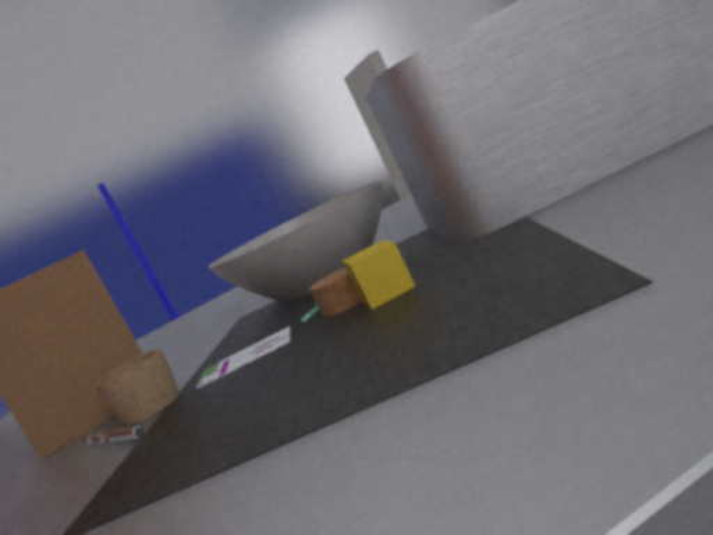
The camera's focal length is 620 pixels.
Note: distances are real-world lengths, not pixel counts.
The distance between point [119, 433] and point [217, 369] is 101 millimeters.
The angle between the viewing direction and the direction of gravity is 81 degrees.
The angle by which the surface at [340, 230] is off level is 58 degrees.
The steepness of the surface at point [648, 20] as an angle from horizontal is 90 degrees.
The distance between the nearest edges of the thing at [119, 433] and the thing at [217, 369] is 64 millimeters.
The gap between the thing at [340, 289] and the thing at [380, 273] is 4 millimeters.
